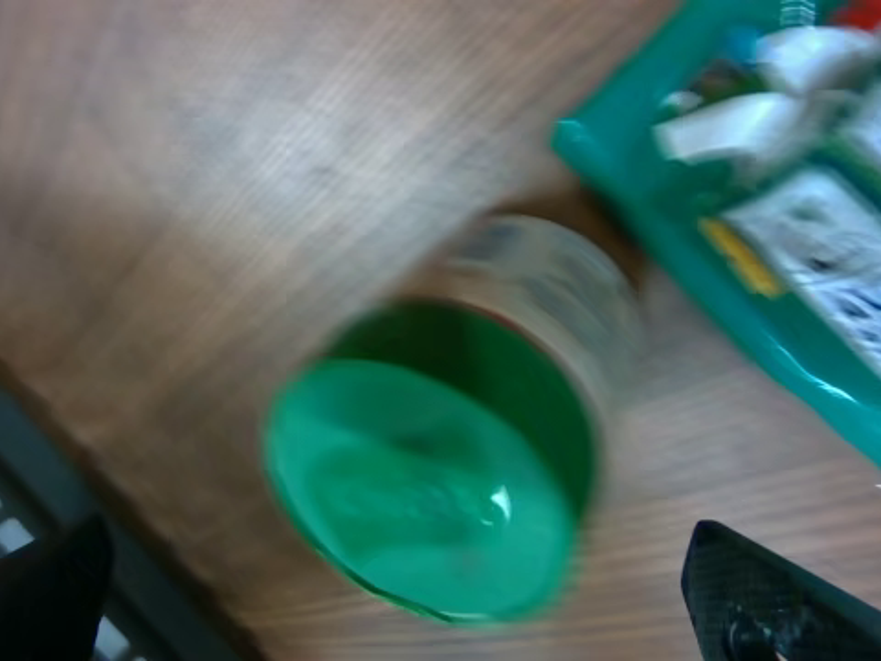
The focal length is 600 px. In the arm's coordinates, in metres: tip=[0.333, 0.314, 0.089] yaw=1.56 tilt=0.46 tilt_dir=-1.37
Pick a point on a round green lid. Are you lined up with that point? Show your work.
Round green lid: pixel (432, 487)
Spot straight below the gripper: (437, 481)
Gap right in the image ≈ -0.001 m
Gap up in the image ≈ -0.002 m
Image right, in the arm's axes = (cos(yaw), sin(yaw)) = (cos(1.56), sin(1.56)) = (0.011, 1.000)
Image up, in the arm's axes = (-sin(yaw), cos(yaw)) = (-1.000, 0.011)
Move = gap right * image right + gap up * image up = -0.001 * (0.011, 1.000) + (-0.002) * (-1.000, 0.011) = (0.002, -0.001) m
Goal = tip + move = (0.333, 0.314) + (0.002, -0.001) = (0.335, 0.313) m
Length of the move = sqrt(0.002^2 + (-0.001)^2) = 0.002 m
Lined up (within 0.02 m)? 0.002 < 0.02, so yes
